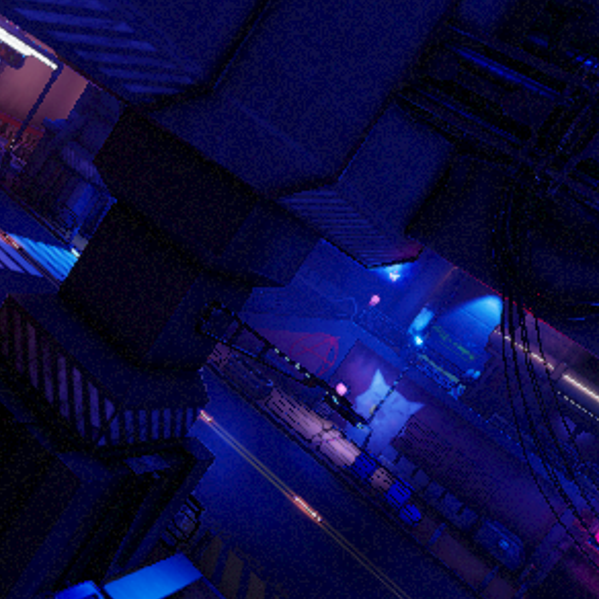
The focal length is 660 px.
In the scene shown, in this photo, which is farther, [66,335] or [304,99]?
[66,335]

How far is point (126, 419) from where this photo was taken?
399 inches

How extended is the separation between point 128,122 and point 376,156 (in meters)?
4.03

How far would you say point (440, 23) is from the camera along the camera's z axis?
28.1ft

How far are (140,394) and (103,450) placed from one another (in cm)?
102

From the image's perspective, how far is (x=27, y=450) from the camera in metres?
9.66

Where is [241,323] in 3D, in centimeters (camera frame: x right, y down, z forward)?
(-98, 39, 1077)

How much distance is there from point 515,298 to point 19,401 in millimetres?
8489

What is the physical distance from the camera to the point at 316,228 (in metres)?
11.1

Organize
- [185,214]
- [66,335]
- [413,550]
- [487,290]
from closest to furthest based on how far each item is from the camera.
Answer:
[185,214] < [66,335] < [413,550] < [487,290]

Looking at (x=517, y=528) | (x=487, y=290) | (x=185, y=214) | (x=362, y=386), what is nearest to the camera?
(x=185, y=214)

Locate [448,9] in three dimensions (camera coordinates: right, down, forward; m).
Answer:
(1.91, -3.77, 8.56)

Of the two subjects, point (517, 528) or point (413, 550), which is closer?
point (413, 550)

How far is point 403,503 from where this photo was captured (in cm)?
2621

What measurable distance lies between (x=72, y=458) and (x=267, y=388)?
19070mm

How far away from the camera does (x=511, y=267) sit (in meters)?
10.9

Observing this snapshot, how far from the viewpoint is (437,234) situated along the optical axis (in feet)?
40.3

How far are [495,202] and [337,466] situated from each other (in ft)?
56.5

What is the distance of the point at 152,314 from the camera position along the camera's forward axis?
1035 cm

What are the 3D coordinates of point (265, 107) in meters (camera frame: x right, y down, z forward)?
(-0.44, -2.43, 8.30)

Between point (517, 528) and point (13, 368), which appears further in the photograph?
point (517, 528)

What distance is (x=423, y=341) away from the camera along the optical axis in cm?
3052

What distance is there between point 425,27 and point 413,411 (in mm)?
25393
